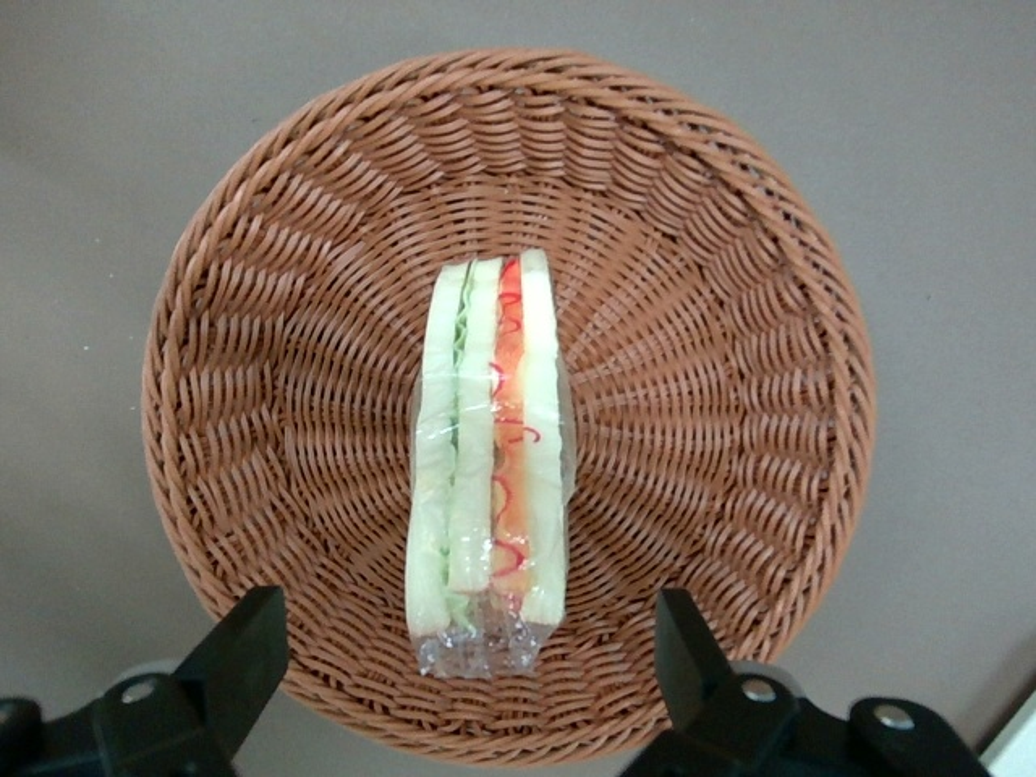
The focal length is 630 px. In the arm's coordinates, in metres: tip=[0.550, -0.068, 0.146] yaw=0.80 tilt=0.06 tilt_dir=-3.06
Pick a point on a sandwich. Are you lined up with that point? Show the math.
Sandwich: at (488, 458)
Where the gripper would land: (483, 566)
Error right in the picture ≈ 0.000 m
Error up in the picture ≈ 0.027 m
Picture right, in the arm's axes = (cos(yaw), sin(yaw)) = (cos(0.80), sin(0.80)) = (0.697, 0.717)
Picture up, in the arm's axes = (-sin(yaw), cos(yaw)) = (-0.717, 0.697)
Move = error right × picture right + error up × picture up = 0.000 × (0.697, 0.717) + 0.027 × (-0.717, 0.697) = (-0.019, 0.019) m
Target = tip + move = (0.550, -0.068) + (-0.019, 0.019) = (0.531, -0.049) m
Length of the move = √((-0.019)² + 0.019²) = 0.027 m
Lined up (within 0.02 m)? 0.027 ≥ 0.02, so no
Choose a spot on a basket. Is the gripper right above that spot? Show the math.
Basket: at (727, 292)
Where the gripper would land: (483, 566)
Error right in the picture ≈ 0.097 m
Error up in the picture ≈ 0.082 m
Picture right, in the arm's axes = (cos(yaw), sin(yaw)) = (cos(0.80), sin(0.80)) = (0.697, 0.717)
Picture up, in the arm's axes = (-sin(yaw), cos(yaw)) = (-0.717, 0.697)
Move = error right × picture right + error up × picture up = 0.097 × (0.697, 0.717) + 0.082 × (-0.717, 0.697) = (0.009, 0.127) m
Target = tip + move = (0.550, -0.068) + (0.009, 0.127) = (0.559, 0.059) m
Length of the move = √(0.009² + 0.127²) = 0.127 m
Lined up (within 0.02 m)? 0.127 ≥ 0.02, so no
